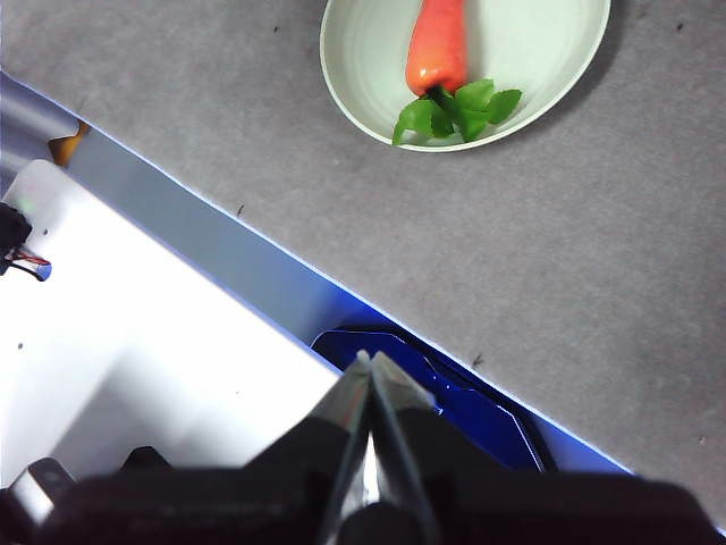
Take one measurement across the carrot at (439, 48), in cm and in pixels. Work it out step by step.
Physical size ≈ 3.7 cm
Opposite edges: (410, 48), (465, 48)
Apparent size = 465 − 410 = 55 px
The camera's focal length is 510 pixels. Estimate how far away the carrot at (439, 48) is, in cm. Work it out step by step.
Distance = focal length × physical size / apparent size = 510 × 3.7 / 55 = 34.3 cm
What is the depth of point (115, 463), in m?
0.407
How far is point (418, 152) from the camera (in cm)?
36.9
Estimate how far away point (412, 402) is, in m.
0.104
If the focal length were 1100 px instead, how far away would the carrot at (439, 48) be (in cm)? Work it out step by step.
Distance = focal length × physical size / apparent size = 1100 × 3.7 / 55 = 74.0 cm
